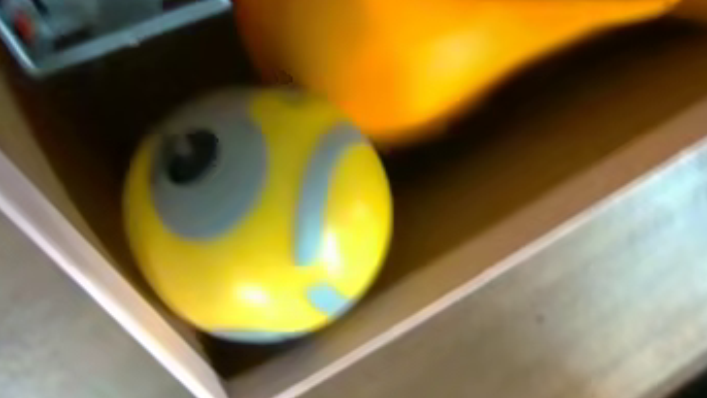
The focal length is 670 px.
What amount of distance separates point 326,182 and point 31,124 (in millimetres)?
66

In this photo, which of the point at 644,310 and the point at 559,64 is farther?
the point at 644,310

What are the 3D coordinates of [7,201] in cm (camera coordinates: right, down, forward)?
(-5.7, 0.1, 12.2)

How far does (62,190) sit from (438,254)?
0.272 ft

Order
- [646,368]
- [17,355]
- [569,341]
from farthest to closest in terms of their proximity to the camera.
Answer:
[646,368] → [569,341] → [17,355]

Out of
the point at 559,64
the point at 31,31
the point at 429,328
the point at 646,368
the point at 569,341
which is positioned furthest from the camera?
the point at 646,368

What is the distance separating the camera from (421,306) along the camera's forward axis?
15.8 cm

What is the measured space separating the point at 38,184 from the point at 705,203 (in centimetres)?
29.0

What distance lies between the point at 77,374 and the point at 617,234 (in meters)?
0.233

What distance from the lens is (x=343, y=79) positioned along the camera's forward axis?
161 millimetres

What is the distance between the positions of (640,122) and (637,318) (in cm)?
19.6

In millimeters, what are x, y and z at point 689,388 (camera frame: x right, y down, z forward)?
(205, 116, 376)

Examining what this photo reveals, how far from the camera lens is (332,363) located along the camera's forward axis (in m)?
0.159

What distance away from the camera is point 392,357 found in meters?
0.298

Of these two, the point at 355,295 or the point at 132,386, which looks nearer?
the point at 355,295

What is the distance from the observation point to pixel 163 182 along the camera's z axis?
5.52 inches

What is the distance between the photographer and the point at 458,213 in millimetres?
177

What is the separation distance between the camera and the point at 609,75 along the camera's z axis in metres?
0.198

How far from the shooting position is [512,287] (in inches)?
11.72

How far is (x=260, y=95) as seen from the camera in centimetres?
14.6

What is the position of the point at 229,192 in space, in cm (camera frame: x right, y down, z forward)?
(-2.3, -0.1, 13.5)

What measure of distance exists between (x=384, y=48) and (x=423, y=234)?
0.161 ft
